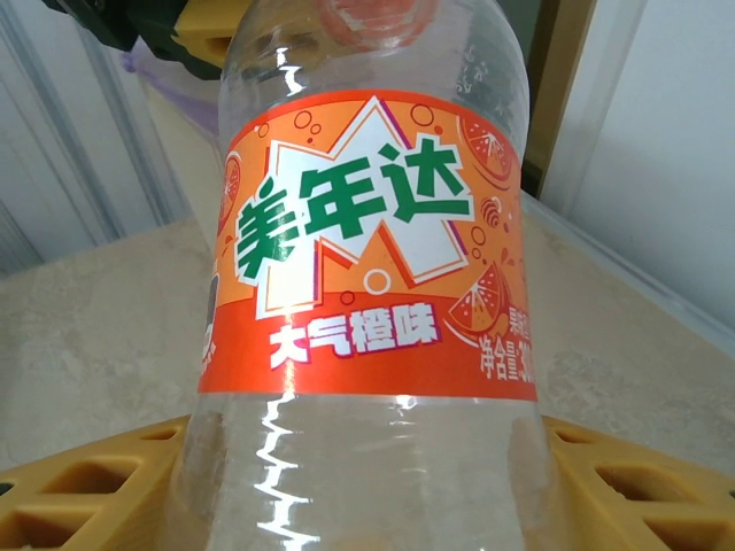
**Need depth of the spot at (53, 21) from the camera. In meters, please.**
Roughly 0.505 m

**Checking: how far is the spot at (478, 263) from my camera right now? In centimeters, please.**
Roughly 6.1 cm

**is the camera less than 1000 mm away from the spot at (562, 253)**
Yes

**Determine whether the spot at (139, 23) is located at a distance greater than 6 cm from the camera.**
Yes

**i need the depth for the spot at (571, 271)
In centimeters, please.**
Roughly 55.8 cm

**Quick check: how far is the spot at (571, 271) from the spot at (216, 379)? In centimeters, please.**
Roughly 56.8 cm

